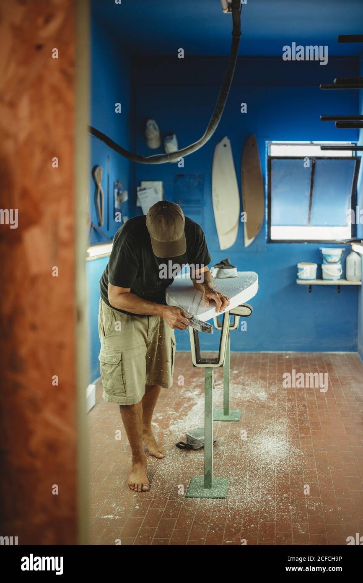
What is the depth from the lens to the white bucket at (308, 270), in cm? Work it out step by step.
Edge pixels: (297, 271), (317, 271)
True size across the line of sight ≈ 21.5 cm
Apparent size = 317 - 297 = 20 px
Focal length ≈ 540 px
Distance = focal length · true size / apparent size = 540 · 21.5 / 20 = 580.5 cm
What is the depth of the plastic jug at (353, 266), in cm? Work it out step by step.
Edge pixels: (353, 251), (353, 282)
True size across the line of sight ≈ 33.1 cm
Apparent size = 282 - 251 = 31 px
Distance = focal length · true size / apparent size = 540 · 33.1 / 31 = 576.6 cm
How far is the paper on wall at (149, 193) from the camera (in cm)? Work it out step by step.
Edge pixels: (148, 181), (148, 209)
True size across the line of sight ≈ 32.1 cm
Apparent size = 209 - 181 = 28 px
Distance = focal length · true size / apparent size = 540 · 32.1 / 28 = 619.1 cm
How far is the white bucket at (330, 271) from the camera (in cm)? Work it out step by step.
Edge pixels: (321, 272), (342, 272)
True size across the line of sight ≈ 22.4 cm
Apparent size = 342 - 321 = 21 px
Distance = focal length · true size / apparent size = 540 · 22.4 / 21 = 576.0 cm
